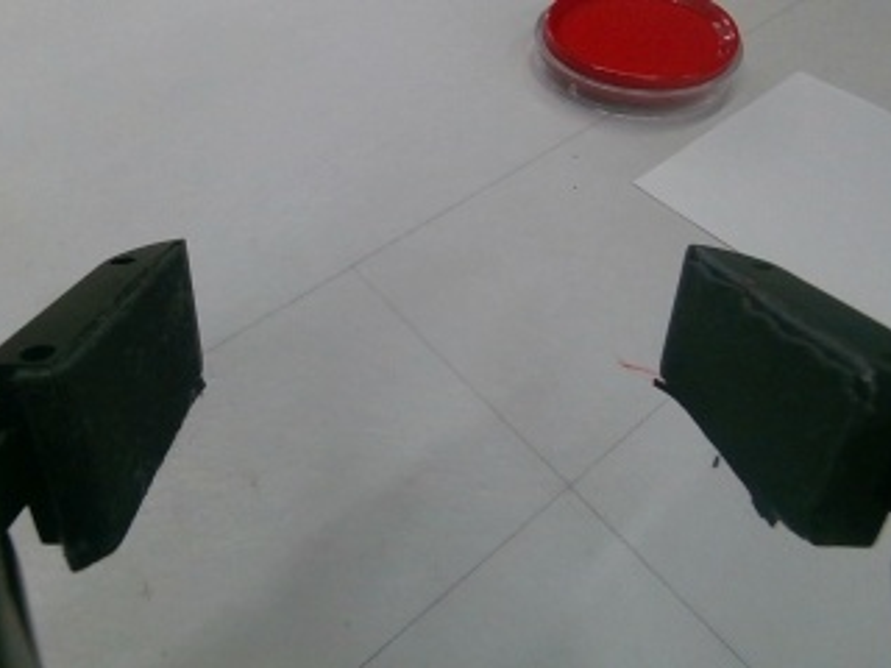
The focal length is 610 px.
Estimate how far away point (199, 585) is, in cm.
13.7
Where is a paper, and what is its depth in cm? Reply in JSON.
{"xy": [842, 196], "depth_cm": 20.3}
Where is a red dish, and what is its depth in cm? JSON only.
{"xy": [641, 45], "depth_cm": 23.7}
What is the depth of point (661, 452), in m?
0.153
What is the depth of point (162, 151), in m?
0.226
